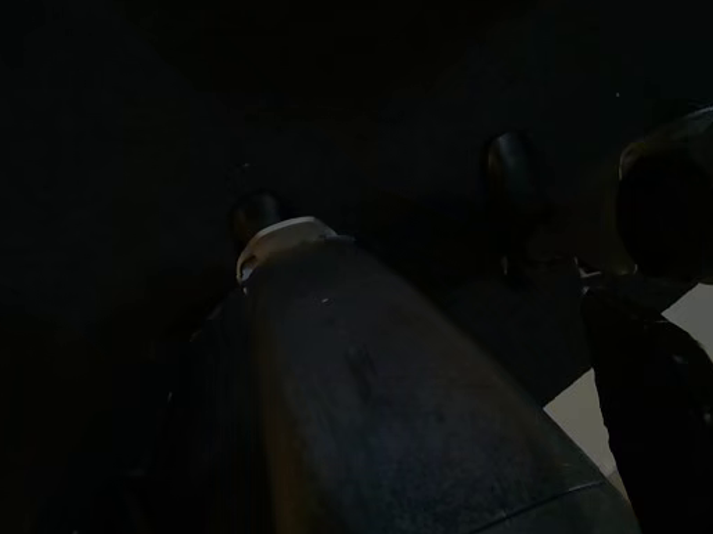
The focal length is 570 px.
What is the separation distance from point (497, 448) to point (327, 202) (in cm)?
54.7

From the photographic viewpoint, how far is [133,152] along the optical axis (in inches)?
23.55

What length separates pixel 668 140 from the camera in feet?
1.01

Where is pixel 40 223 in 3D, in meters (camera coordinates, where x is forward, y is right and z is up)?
(0.593, -0.324, 0.045)

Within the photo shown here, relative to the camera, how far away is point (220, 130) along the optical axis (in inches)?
23.98

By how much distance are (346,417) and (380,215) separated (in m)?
0.55

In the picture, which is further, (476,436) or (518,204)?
(518,204)

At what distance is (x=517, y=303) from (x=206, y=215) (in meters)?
0.38

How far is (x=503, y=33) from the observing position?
0.65 m

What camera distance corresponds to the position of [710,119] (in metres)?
0.31

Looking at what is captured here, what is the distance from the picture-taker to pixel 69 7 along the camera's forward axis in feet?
1.88

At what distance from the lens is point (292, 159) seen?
62.6 centimetres

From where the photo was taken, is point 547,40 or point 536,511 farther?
point 547,40

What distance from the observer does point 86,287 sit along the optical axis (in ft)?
2.00

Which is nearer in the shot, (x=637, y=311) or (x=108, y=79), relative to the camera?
(x=637, y=311)

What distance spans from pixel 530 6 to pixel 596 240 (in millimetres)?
363

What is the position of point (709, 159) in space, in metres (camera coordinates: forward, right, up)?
(0.267, 0.173, 0.053)

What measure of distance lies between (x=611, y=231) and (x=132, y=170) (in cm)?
47.1

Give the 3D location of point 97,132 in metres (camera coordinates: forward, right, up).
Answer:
(0.590, -0.267, 0.140)

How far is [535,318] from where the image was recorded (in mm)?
691

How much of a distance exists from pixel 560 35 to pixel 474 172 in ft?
0.64
